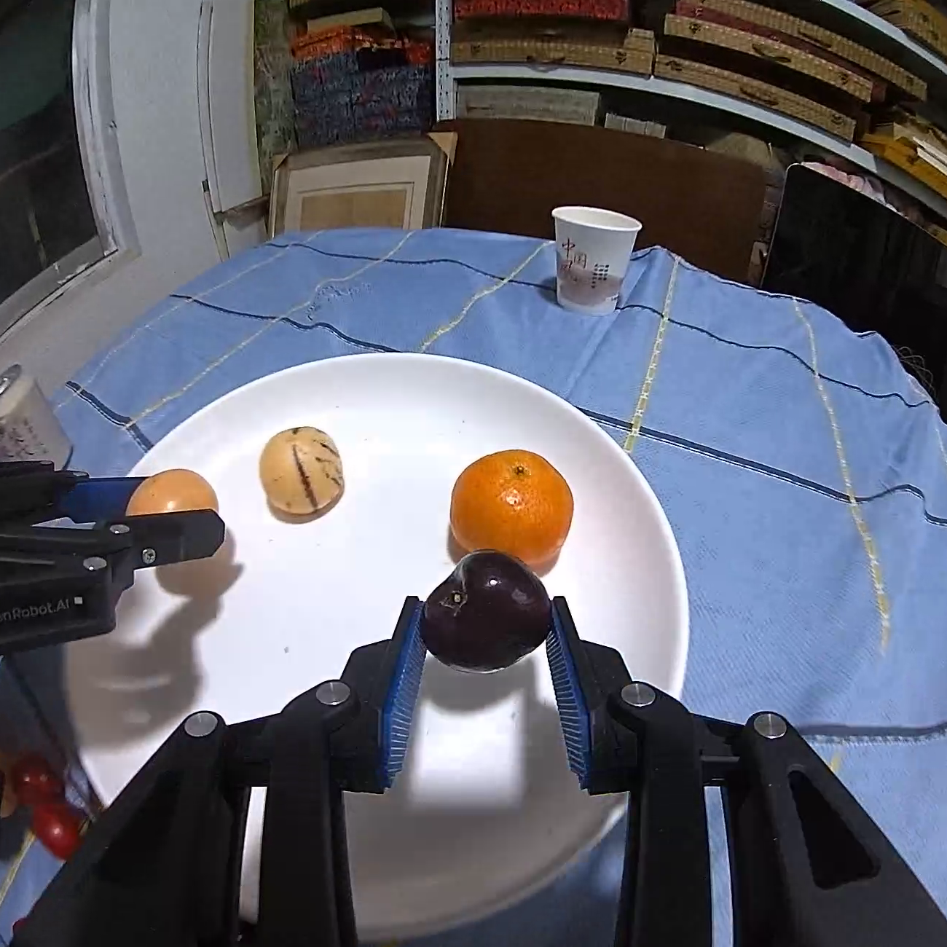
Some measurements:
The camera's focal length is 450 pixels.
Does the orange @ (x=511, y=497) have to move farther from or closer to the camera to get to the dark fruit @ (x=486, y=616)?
closer
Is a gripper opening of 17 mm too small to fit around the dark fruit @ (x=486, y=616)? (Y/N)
Y
